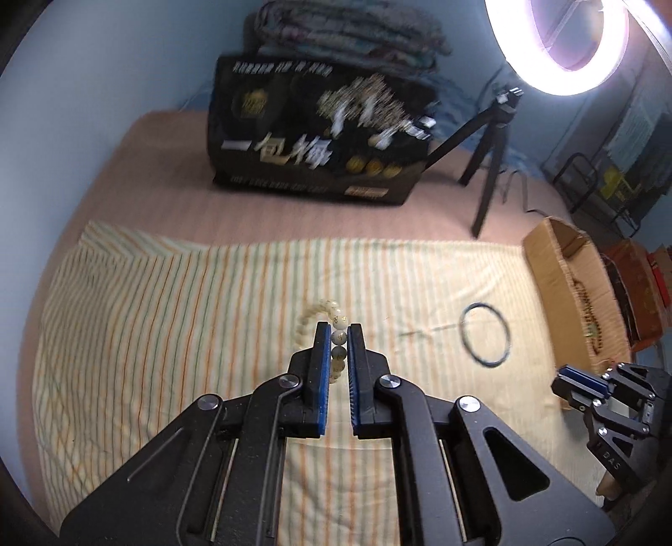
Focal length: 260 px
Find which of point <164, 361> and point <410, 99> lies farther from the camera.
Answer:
Point <410, 99>
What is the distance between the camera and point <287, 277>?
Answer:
21.8 cm
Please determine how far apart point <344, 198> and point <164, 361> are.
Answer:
24.1 cm
